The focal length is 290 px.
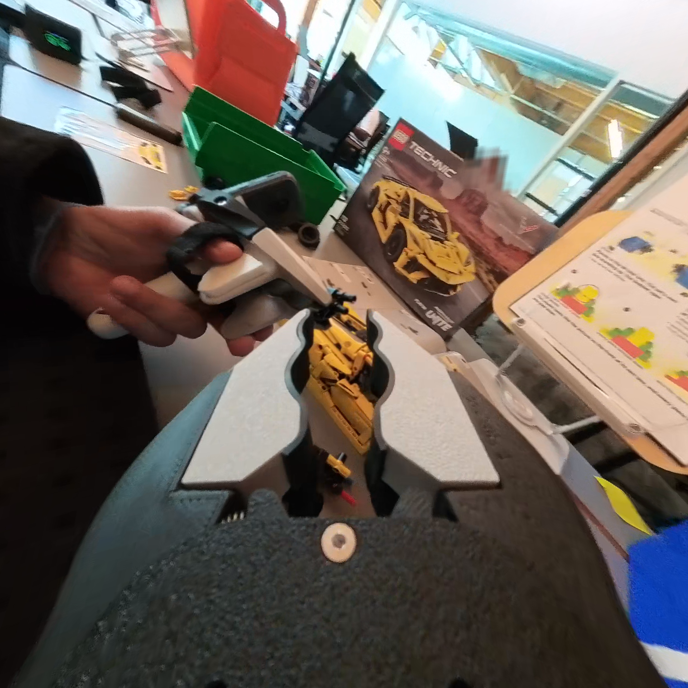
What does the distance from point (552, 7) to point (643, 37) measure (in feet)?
3.412

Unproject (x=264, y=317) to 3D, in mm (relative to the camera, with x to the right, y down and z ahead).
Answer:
(-55, -18, 198)

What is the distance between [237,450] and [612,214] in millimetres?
615

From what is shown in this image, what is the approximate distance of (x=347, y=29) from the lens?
4674 mm

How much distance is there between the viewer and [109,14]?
1.046 m

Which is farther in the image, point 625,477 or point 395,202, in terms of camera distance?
point 625,477

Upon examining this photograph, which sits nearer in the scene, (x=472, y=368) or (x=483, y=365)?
(x=472, y=368)

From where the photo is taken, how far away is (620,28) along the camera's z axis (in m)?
2.745

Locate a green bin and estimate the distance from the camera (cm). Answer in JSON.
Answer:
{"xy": [253, 163], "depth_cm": 52.2}

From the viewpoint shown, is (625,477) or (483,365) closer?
(483,365)

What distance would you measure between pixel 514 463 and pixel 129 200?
49.7 cm

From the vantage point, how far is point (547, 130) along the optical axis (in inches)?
134.87

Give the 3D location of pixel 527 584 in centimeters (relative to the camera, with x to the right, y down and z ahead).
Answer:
(2.8, 3.7, 4.5)

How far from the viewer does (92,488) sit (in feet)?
0.507

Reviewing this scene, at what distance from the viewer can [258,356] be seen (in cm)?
10.2

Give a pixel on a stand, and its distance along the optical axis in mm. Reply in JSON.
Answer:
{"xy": [610, 298], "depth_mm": 419}

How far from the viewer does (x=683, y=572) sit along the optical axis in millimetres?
322

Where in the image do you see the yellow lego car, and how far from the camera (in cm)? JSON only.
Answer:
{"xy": [344, 372], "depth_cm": 28.7}

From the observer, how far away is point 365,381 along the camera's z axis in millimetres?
306

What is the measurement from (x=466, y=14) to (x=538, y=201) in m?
2.589
